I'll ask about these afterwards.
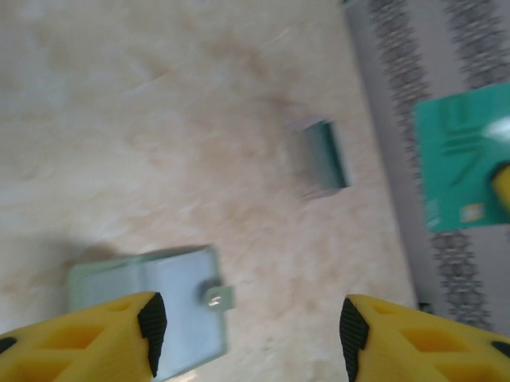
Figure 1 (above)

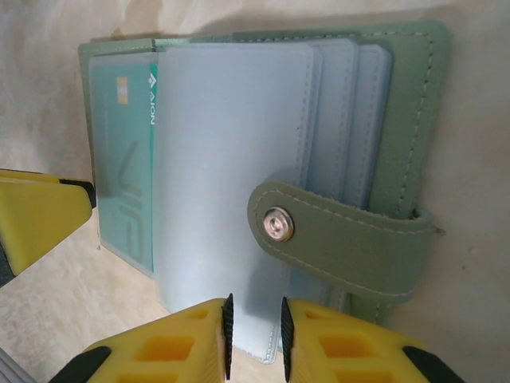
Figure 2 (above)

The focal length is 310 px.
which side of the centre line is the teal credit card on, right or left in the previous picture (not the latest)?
right
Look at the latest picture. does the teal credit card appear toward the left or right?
left
